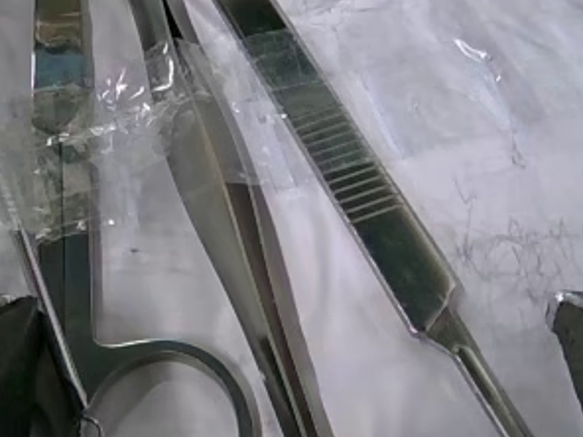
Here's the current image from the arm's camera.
The depth at the surface at (x=318, y=191) is 5 inches.
From the surface at (x=134, y=128) to the surface at (x=457, y=213) it is 2 inches.
A straight line from the surface at (x=113, y=58) to the surface at (x=548, y=87) would be 3 inches long.
The camera sees the surface at (x=548, y=87) at a depth of 5 inches.
